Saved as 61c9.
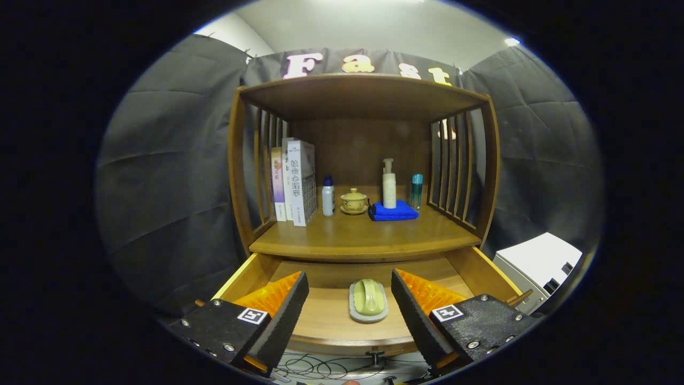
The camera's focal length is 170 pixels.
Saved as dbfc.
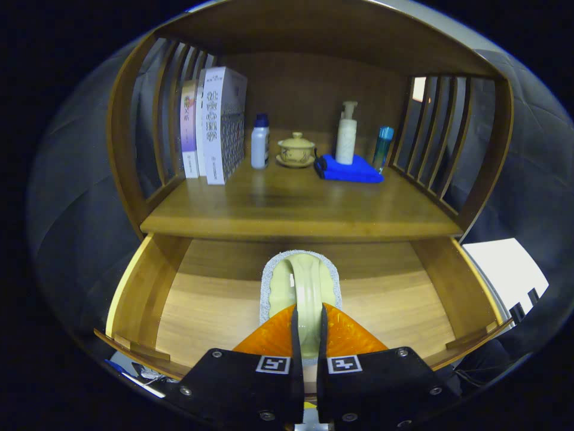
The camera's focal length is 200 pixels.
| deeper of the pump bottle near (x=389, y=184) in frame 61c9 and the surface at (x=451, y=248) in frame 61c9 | the pump bottle near (x=389, y=184) in frame 61c9 |
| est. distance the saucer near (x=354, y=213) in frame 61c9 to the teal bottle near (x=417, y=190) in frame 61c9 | 21.9cm |
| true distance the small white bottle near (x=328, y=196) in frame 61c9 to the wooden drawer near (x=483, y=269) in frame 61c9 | 45.9cm |
